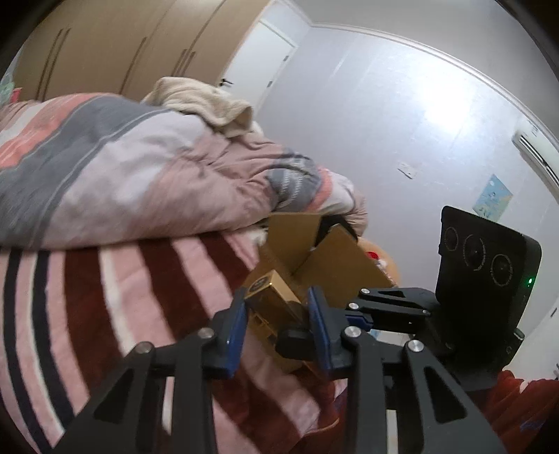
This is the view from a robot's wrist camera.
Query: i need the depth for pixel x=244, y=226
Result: 535 millimetres
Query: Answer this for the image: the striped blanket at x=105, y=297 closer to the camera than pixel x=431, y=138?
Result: yes
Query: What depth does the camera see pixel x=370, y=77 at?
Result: 1655 millimetres
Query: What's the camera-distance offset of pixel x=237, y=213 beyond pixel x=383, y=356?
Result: 421 millimetres
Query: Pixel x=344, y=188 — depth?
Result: 732 millimetres
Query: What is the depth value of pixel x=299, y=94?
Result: 2236 millimetres
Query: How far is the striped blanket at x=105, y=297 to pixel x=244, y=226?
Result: 370 millimetres
